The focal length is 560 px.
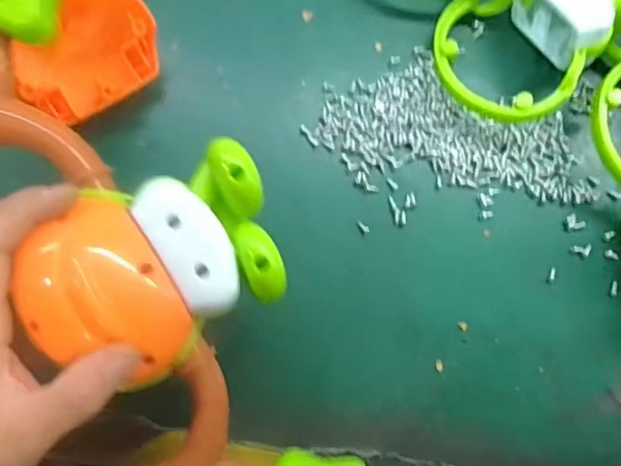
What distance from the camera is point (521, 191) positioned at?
38.2 centimetres

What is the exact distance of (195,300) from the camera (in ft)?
0.85

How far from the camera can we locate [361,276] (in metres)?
0.35

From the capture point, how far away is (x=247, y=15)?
39.3cm

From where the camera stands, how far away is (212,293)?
0.26 m

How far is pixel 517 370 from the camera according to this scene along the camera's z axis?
1.162ft

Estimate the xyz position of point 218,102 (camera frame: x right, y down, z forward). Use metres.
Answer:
(-0.060, -0.083, 0.375)

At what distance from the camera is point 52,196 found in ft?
0.80

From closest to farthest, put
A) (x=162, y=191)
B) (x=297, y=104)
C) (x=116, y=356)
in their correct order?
1. (x=116, y=356)
2. (x=162, y=191)
3. (x=297, y=104)

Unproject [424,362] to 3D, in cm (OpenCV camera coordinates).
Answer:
(7.2, 8.2, 34.9)

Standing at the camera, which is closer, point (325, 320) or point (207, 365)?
point (207, 365)

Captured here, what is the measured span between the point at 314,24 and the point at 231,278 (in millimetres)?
210

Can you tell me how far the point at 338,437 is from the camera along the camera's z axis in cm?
33.1

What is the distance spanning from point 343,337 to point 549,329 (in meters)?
0.14

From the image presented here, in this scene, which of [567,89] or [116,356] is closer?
[116,356]

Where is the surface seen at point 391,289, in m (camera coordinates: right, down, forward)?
(0.051, 0.037, 0.357)

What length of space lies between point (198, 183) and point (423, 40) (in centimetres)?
20.8

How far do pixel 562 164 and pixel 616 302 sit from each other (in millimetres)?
98

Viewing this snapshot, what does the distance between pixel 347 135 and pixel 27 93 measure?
192mm

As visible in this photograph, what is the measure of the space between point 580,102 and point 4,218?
0.36 m

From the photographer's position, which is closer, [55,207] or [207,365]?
[55,207]

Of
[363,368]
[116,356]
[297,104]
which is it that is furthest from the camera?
[297,104]

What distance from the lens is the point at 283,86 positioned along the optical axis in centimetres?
38.2
